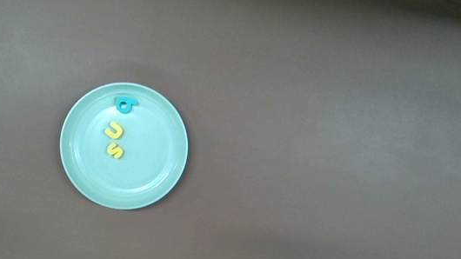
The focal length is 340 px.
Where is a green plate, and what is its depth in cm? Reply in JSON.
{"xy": [149, 166], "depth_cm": 55.0}
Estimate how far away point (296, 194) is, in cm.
57.2
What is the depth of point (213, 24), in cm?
54.0
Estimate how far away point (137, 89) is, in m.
0.525
